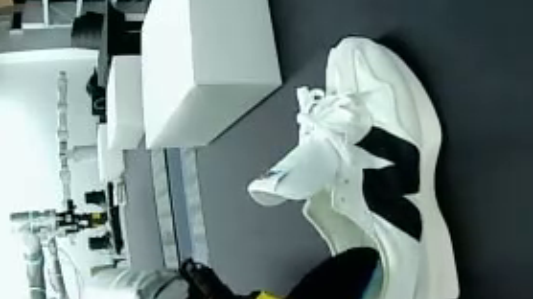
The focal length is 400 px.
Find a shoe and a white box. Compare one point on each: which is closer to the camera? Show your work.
Shoe: at (361, 165), depth ≈ 34.2 cm
White box: at (208, 33), depth ≈ 53.8 cm
Compare the depths: 34.2 < 53.8
Answer: shoe
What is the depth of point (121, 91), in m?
1.481
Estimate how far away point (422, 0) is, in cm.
35.8
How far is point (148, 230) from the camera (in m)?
1.716
